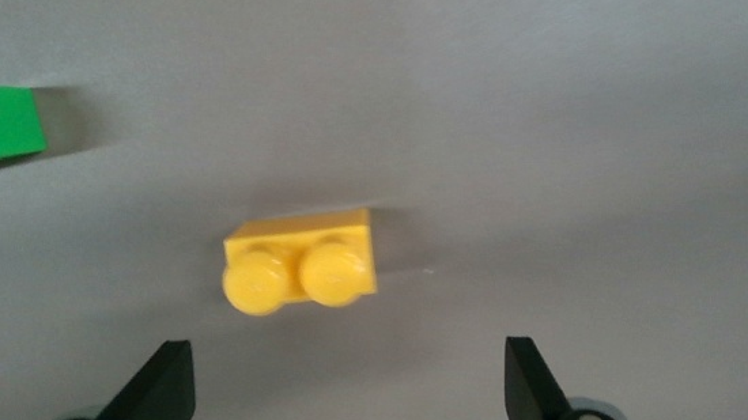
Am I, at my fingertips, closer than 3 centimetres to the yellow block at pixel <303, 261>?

No.

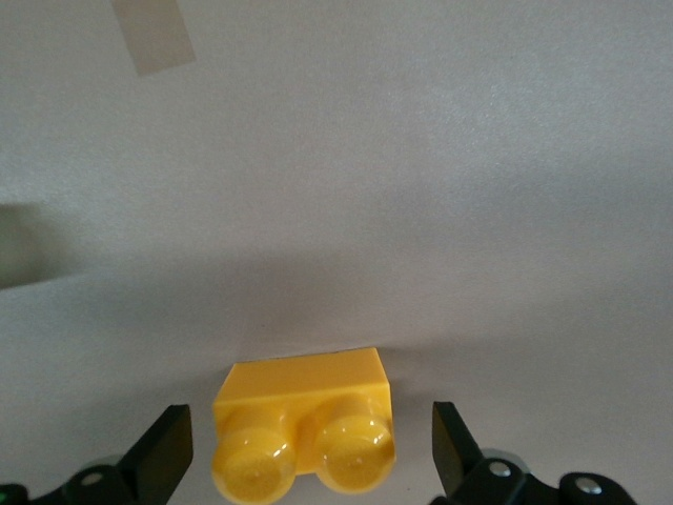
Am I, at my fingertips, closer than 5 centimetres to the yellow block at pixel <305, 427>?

Yes.

